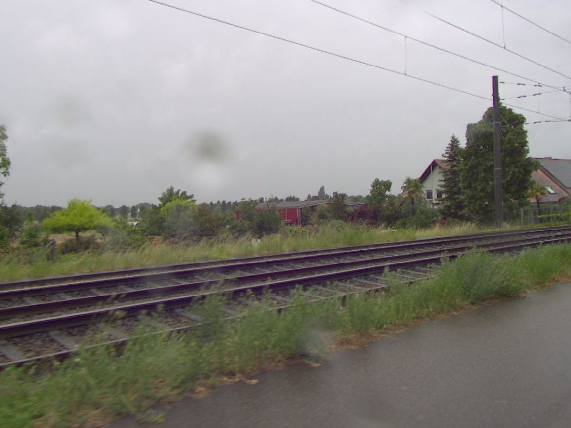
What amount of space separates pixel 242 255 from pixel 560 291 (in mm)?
9037

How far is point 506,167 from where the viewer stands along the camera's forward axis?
32095 millimetres

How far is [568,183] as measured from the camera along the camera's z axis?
220 ft

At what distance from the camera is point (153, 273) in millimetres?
10862

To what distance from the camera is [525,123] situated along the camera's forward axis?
32.3 m

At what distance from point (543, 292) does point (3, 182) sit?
23.1m

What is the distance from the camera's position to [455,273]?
21.1 feet

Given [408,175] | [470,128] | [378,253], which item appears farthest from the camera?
[408,175]

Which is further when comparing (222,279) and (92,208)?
(92,208)

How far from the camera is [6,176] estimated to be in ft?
75.4

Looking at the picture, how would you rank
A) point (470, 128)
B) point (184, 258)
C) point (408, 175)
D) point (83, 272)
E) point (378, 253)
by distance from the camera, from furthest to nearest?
point (408, 175), point (470, 128), point (378, 253), point (184, 258), point (83, 272)

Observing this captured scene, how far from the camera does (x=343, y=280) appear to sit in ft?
34.8

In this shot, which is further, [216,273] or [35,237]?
[35,237]

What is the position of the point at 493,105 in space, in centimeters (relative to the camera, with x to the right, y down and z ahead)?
(1345, -684, 3345)

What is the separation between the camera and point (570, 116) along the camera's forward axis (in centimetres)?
2760

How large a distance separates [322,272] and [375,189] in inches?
1624

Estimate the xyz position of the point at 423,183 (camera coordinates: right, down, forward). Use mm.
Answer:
(13172, -2805, 49060)

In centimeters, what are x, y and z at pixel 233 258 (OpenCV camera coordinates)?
(-149, 122, 1389)

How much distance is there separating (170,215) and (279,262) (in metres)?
26.4

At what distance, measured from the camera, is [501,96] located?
109 feet

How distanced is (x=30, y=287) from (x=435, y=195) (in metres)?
44.5

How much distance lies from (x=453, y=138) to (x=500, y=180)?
707 inches

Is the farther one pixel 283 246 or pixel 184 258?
pixel 283 246
